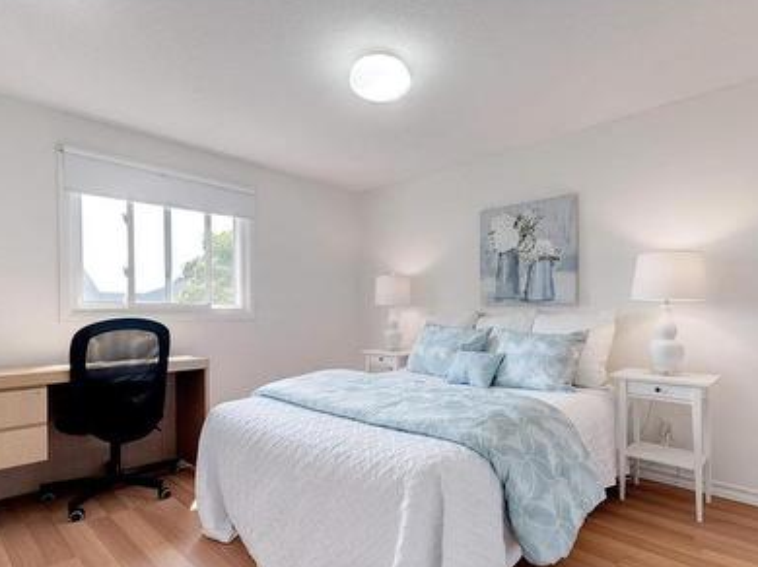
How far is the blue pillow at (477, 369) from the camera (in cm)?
247.7
